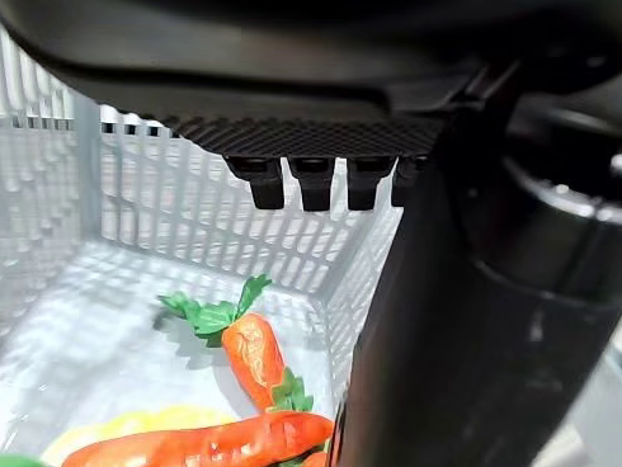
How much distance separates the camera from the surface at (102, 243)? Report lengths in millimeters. About 347 millimeters.
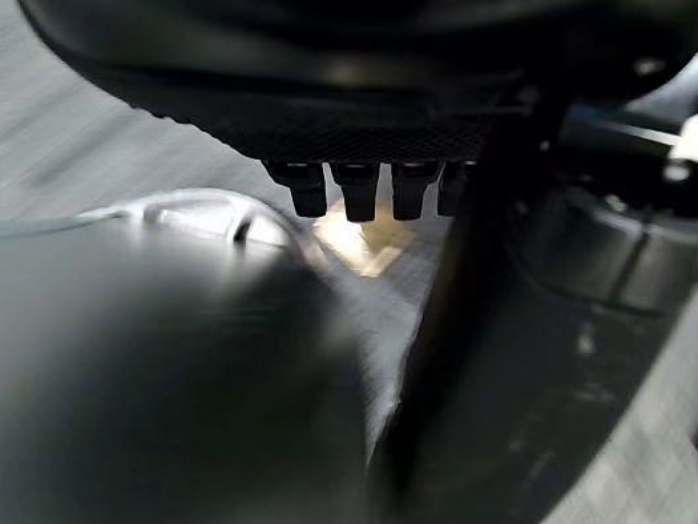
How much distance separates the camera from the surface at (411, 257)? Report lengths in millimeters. About 607 millimeters.
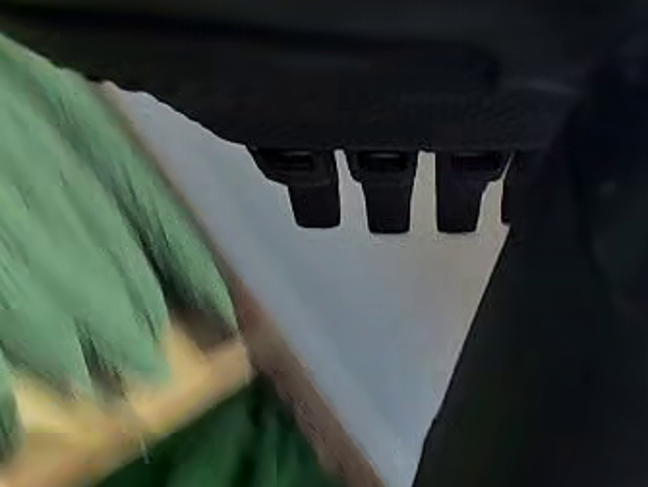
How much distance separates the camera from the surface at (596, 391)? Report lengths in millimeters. About 52 millimeters.
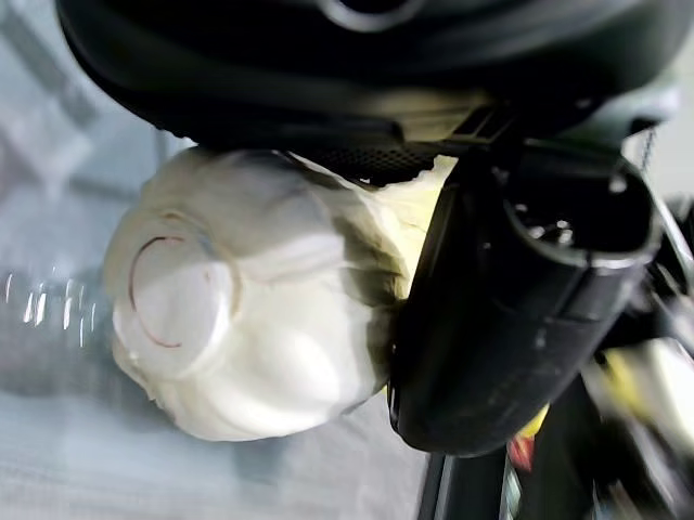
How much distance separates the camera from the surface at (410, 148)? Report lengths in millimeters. About 66 millimeters.
